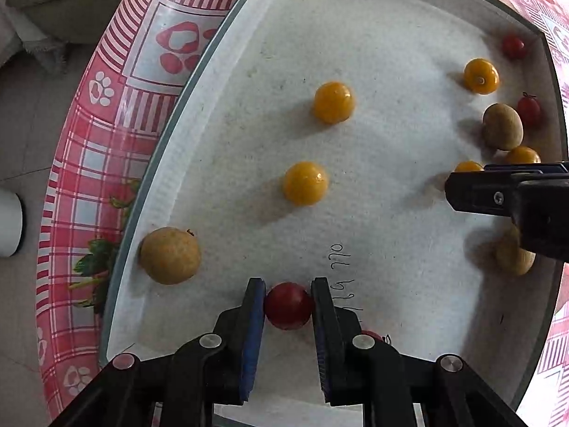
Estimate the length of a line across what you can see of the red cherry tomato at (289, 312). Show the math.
True span ≈ 2.0 cm
Edge pixels: (284, 282), (292, 330)
Span in pixels = sqrt((292 - 284)^2 + (330 - 282)^2) = 49 px
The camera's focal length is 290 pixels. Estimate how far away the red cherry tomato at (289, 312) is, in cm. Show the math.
Depth = focal length * true span / span in pixels = 290 * 2.0 / 49 = 11.8 cm
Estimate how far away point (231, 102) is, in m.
0.15
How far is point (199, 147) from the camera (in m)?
0.14
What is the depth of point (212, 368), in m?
0.07
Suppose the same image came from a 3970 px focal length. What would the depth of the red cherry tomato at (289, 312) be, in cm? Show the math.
Depth = focal length * true span / span in pixels = 3970 * 2.0 / 49 = 162.0 cm
